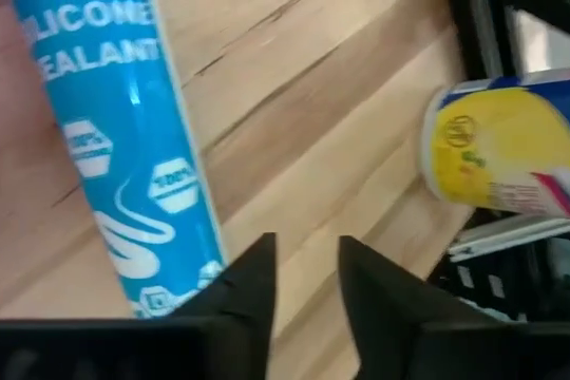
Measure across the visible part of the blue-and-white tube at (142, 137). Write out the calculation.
True size ≈ 4.4 cm
Edge pixels: (74, 163), (186, 121)
Size in pixels = √((186 - 74)² + (163 - 121)²) = 120 px
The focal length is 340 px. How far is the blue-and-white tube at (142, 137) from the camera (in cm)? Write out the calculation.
Depth = focal length · true size / size in pixels = 340 · 4.4 / 120 = 12.5 cm
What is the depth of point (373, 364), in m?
0.078
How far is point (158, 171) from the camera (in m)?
0.130
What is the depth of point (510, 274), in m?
0.462
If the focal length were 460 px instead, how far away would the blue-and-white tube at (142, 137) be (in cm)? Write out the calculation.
Depth = focal length · true size / size in pixels = 460 · 4.4 / 120 = 16.9 cm
